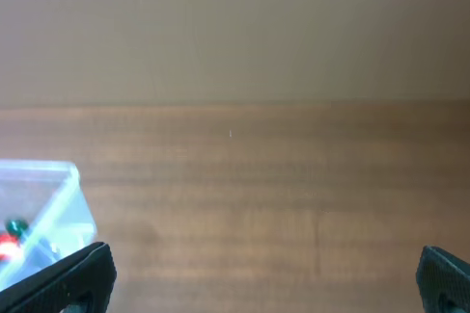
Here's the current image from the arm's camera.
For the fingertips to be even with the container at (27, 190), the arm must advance 24.4 centimetres.
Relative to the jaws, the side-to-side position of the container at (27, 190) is 28.9 centimetres left.
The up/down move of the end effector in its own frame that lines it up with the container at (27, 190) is 13.4 centimetres down.
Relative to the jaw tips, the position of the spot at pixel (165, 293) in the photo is lower.
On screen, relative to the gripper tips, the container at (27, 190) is higher.
